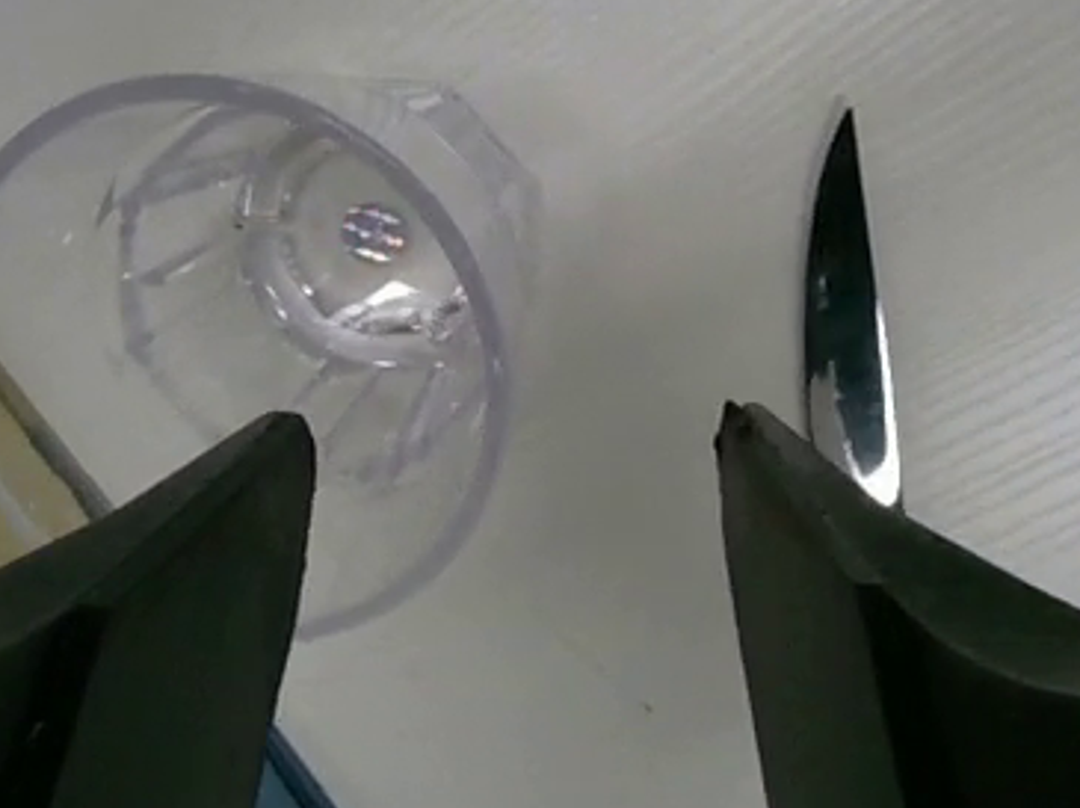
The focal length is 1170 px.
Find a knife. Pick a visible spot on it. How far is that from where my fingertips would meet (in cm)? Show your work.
Where the fingertips would meet: at (514, 432), depth ≈ 14.9 cm
Knife: at (841, 332), depth ≈ 24.0 cm
Forward = object depth − fingertip depth = 24.0 − 14.9 = 9.1 cm
Right of the fingertips ≈ 6.4 cm
Down from the fingertips ≈ -0.9 cm
Distance = √(forward² + right² + down²) = √(9.1² + 6.4² + (-0.9)²) = 11.2 cm
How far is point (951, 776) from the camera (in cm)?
6.2
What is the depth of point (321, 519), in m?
0.268
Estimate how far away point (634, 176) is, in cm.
23.9
